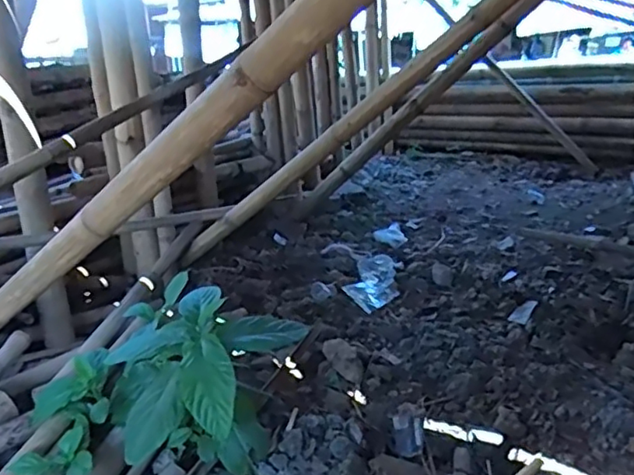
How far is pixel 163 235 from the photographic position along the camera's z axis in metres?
1.998

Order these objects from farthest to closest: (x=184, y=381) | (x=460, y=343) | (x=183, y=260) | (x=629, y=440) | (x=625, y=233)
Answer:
1. (x=625, y=233)
2. (x=183, y=260)
3. (x=460, y=343)
4. (x=629, y=440)
5. (x=184, y=381)

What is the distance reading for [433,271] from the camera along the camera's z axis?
2.309 metres

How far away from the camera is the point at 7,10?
5.140 feet

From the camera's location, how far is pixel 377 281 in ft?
7.189

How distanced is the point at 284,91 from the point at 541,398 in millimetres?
1840

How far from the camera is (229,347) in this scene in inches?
47.80

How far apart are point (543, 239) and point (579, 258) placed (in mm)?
236

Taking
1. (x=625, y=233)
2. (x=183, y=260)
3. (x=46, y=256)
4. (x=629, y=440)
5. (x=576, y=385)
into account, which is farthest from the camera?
(x=625, y=233)

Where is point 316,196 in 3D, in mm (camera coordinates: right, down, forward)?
(-5, -193, 2788)

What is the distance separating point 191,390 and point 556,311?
54.16 inches

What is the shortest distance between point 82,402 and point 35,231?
24.82 inches

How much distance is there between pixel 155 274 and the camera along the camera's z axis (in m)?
1.832

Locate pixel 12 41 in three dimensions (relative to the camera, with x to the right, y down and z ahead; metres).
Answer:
(-0.828, -0.533, 1.591)

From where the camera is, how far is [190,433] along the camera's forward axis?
1.338m

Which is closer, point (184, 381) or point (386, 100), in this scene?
point (184, 381)

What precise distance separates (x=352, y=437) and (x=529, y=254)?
1.427m

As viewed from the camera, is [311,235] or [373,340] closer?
[373,340]

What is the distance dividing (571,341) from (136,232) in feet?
4.629

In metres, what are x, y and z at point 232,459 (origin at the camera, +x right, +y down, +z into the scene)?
(-0.175, 0.463, 1.199)

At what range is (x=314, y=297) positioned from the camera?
6.761 feet

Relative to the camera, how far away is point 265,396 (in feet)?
5.045

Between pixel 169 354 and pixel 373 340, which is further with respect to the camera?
pixel 373 340
